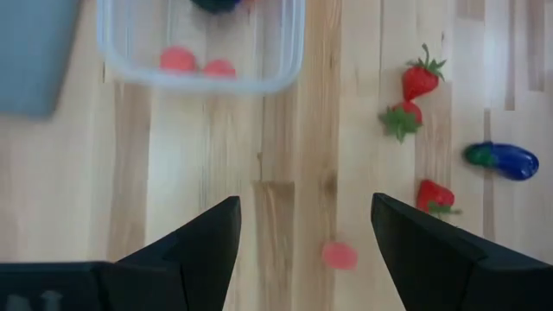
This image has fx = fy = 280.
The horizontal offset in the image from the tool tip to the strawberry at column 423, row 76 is 130 millimetres right.
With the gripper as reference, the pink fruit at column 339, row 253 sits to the right.
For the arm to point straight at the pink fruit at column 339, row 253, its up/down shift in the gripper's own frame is 115 millimetres down.
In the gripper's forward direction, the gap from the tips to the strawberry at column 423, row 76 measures 185 millimetres.
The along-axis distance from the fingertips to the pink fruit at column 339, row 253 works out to 116 millimetres.
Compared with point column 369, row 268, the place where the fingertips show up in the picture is higher.
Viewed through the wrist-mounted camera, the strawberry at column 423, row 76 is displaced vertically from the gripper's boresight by 38 millimetres up.
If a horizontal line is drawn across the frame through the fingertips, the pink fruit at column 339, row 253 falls below it.
